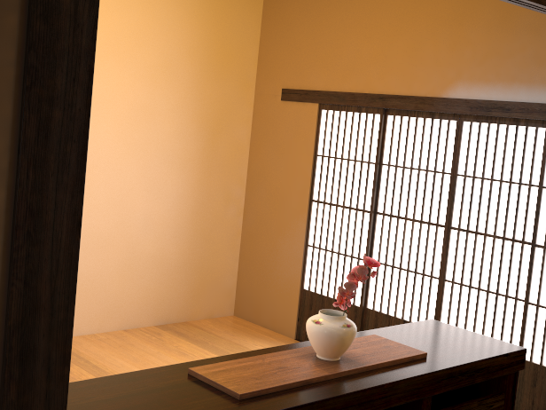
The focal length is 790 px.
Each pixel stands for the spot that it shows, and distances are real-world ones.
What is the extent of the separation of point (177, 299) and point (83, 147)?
16.3 ft

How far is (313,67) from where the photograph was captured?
6556 millimetres

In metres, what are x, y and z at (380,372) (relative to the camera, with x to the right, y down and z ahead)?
(0.39, 0.61, 2.94)

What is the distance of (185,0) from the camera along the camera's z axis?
252 inches

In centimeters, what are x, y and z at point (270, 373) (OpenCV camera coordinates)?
(-1, 58, 273)

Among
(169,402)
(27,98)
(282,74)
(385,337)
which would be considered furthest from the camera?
(282,74)

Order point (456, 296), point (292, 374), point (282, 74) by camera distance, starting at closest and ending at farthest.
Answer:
point (292, 374), point (282, 74), point (456, 296)

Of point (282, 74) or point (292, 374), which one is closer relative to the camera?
point (292, 374)

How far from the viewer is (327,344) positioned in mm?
2897

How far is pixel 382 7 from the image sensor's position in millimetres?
6029

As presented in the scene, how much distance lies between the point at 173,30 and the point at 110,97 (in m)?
0.80

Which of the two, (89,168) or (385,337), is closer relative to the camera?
(385,337)

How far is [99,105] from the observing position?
599 centimetres

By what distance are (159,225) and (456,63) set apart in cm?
271

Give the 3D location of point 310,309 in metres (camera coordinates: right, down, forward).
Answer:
(0.31, 0.87, 6.63)

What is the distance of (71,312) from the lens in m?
2.00

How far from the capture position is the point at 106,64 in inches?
235

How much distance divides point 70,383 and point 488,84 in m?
3.86

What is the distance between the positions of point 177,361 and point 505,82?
3042 millimetres

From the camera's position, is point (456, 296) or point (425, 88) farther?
point (456, 296)

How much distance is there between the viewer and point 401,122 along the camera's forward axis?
598cm

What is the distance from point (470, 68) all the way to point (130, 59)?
2574mm

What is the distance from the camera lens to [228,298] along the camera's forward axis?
23.7 ft
